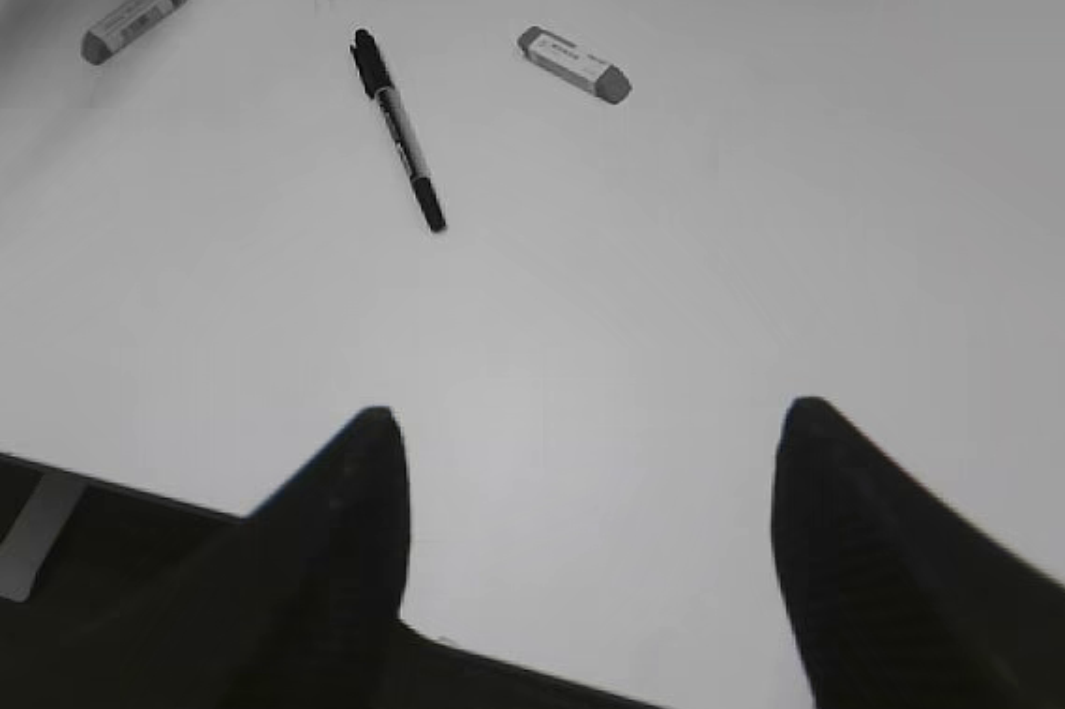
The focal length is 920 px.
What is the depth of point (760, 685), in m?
0.314
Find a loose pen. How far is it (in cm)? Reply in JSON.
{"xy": [401, 126], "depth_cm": 44.9}
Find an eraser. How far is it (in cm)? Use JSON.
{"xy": [573, 66], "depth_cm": 46.1}
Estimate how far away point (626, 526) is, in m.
0.346
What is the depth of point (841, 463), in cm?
10.0
